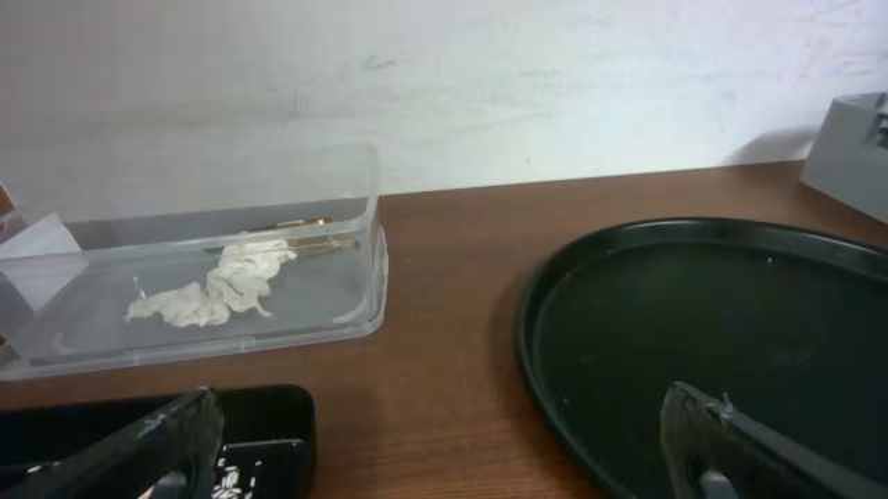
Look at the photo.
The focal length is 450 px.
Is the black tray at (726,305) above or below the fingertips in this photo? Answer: Above
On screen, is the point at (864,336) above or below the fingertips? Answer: Above
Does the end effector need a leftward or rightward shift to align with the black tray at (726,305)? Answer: Right
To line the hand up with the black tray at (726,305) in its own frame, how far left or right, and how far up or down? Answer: 23.7 centimetres right / 13.6 centimetres down
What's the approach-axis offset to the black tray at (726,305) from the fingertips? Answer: About 24.8 centimetres
